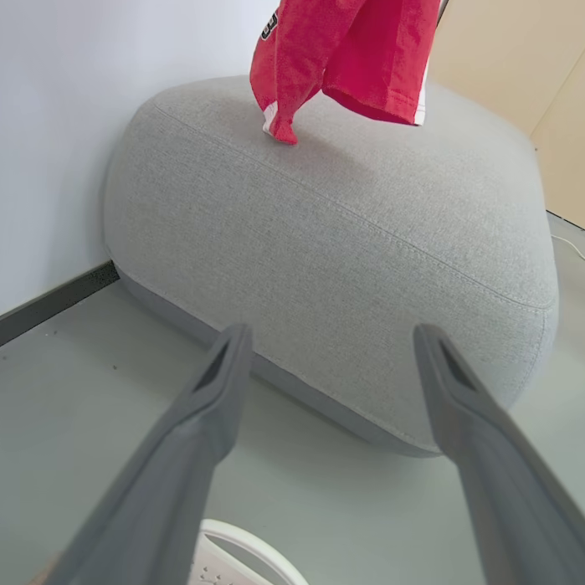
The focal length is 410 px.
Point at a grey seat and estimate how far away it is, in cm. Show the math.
Pixel: (342, 231)
Edge pixels: (140, 107), (549, 347)
Apparent size = √((549 - 140)² + (347 - 107)²) = 474 px
Physical size ≈ 53.0 cm
Distance = focal length · physical size / apparent size = 410 · 53.0 / 474 = 45.8 cm
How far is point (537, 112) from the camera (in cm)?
175.1
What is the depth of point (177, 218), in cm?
47.2
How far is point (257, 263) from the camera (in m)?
0.457
